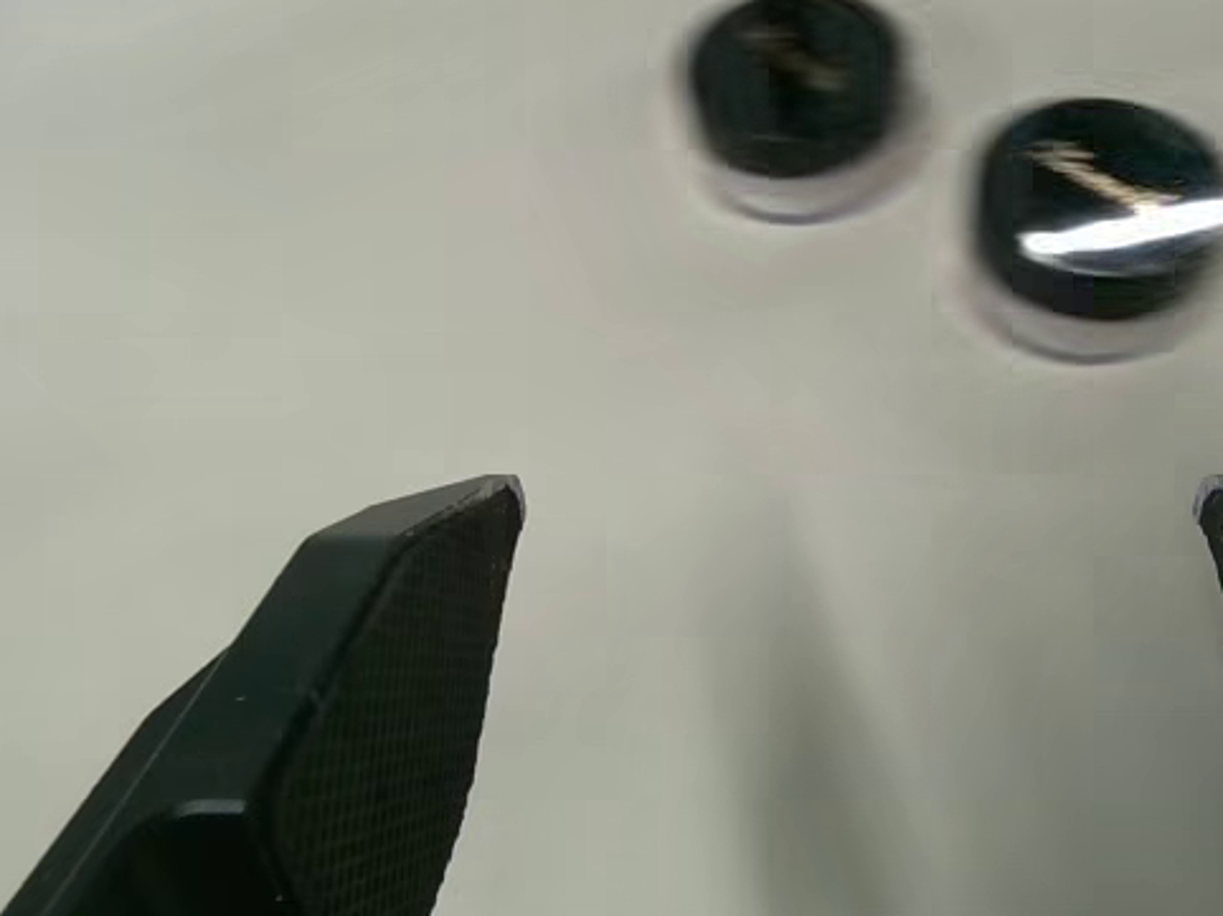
**Question:** Starting from the middle of the photo, should the arm slide right or left to touch the black-lidded compact? Return JSON.
**Answer:** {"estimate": "right"}

**Question:** Would a gripper entering from the left border of the photo reach the black-lidded compact sooner than one entering from the right border? Return JSON.
**Answer:** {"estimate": "no"}

